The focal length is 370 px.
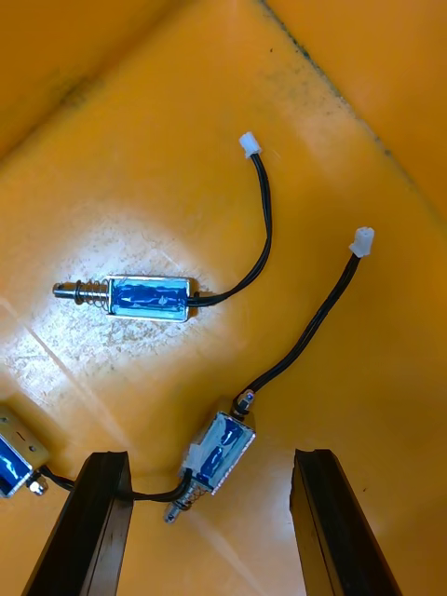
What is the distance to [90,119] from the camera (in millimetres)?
141

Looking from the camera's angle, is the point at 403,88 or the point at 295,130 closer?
the point at 403,88

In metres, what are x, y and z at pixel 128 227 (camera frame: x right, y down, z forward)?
(-0.034, -0.024, 0.142)

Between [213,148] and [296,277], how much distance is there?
0.059m

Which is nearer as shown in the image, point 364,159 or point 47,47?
point 47,47

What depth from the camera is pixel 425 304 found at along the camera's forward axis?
0.471 ft

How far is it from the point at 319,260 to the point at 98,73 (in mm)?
111

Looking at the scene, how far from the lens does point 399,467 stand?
14.6 centimetres

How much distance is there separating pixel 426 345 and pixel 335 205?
6.6 centimetres

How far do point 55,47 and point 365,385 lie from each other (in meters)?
0.164

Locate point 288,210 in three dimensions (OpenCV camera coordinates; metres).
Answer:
(0.029, -0.030, 0.142)

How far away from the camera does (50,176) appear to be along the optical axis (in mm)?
142

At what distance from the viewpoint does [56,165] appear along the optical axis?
5.57 inches

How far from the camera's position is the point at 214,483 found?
0.131m

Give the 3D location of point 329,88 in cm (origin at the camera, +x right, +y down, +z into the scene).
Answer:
(4.4, -7.8, 14.0)

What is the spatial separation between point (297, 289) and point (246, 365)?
36mm

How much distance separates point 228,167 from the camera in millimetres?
141

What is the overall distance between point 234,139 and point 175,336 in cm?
8.0

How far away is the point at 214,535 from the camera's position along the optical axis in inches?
5.78

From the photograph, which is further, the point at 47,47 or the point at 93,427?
the point at 93,427

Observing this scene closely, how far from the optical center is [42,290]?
0.143m
